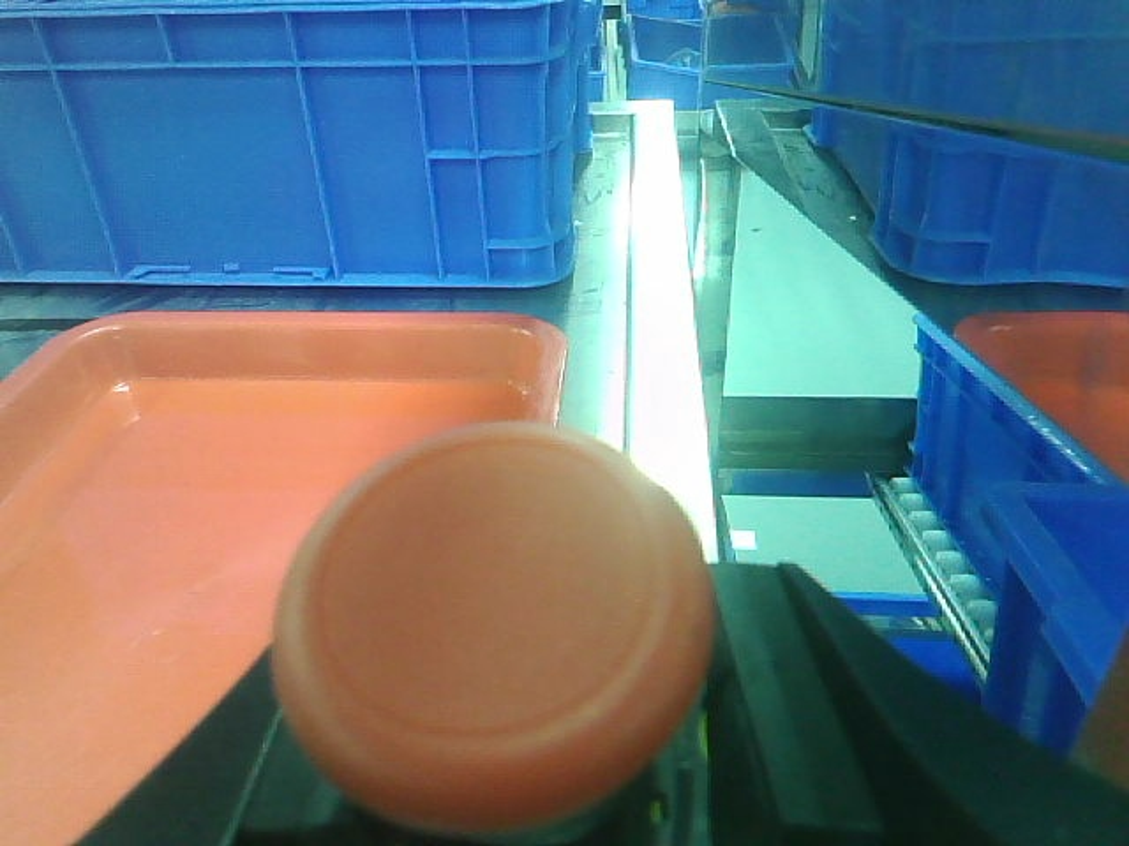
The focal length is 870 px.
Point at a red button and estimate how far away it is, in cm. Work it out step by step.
Pixel: (496, 624)
Opposite edges: (339, 785), (647, 477)
Span in the image = sqrt((647 - 339)^2 + (785 - 477)^2) = 436 px
Real span: about 3.9 cm
Depth = focal length * real span / span in the image = 870 * 3.9 / 436 = 7.8 cm
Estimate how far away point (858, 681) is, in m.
0.082
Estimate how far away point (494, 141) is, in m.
0.480
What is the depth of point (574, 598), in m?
0.076
